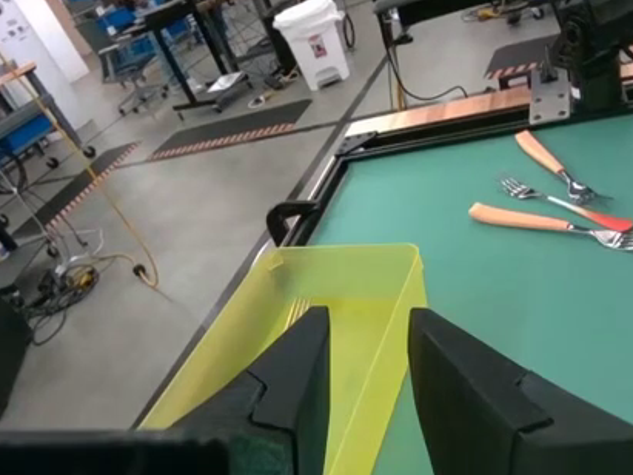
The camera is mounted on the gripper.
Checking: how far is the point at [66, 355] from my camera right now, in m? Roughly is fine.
Maybe 2.33 m.
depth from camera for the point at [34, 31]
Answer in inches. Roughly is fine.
Roughly 210 in from the viewpoint.
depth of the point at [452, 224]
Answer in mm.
Around 570 mm.
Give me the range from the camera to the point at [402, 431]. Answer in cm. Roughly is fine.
Depth: 38 cm.
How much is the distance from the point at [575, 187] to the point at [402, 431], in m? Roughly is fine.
Somewhere around 0.33 m.
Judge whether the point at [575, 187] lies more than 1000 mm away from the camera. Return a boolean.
False
